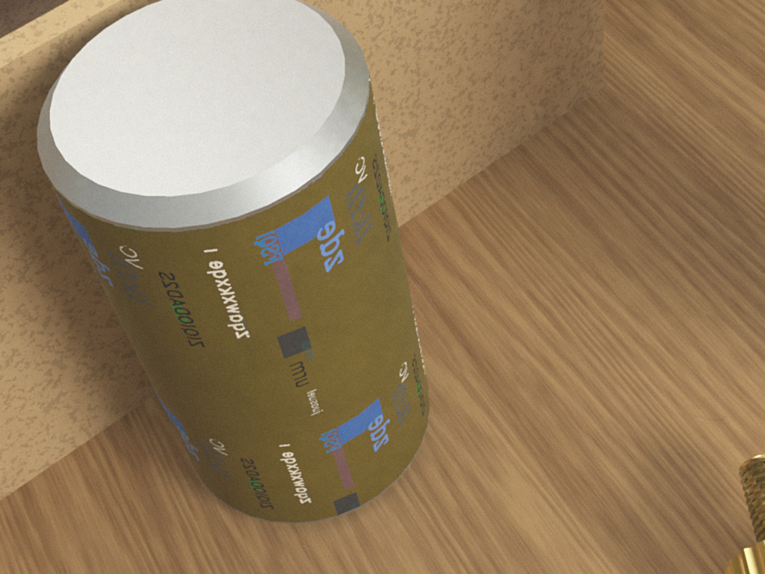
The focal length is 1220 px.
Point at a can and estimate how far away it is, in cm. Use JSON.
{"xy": [248, 245], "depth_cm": 22.3}
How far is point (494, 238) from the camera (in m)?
0.360
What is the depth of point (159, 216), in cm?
21.7
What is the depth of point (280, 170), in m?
0.218
